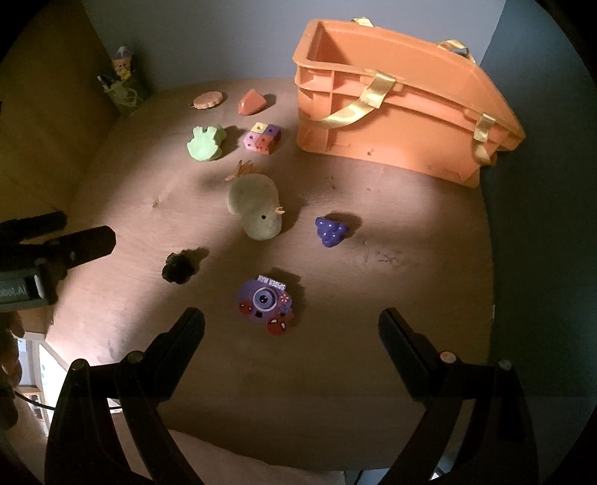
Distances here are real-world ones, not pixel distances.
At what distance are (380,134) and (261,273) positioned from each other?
0.229 meters

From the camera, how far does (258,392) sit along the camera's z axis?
20.7 centimetres

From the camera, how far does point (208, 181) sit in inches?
11.37

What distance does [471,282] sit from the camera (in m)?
0.241

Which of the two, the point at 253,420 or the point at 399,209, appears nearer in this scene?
the point at 253,420

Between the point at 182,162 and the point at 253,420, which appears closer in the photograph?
the point at 253,420

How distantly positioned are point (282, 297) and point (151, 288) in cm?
16.6

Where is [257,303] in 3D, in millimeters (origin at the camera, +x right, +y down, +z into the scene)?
(-34, 56, 224)

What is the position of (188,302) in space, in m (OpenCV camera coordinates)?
(-0.118, 0.063, 0.239)

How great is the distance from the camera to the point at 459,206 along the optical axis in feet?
0.896

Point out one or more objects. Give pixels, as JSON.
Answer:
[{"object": "blue-grey wall", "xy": [223, 33]}]

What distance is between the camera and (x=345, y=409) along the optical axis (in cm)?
20.5

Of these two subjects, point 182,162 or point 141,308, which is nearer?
point 141,308

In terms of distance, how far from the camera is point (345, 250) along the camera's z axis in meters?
0.266

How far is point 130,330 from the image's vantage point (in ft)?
0.735

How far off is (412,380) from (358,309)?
0.177 m

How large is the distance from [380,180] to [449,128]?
0.125m

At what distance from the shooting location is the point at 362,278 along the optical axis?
0.837ft
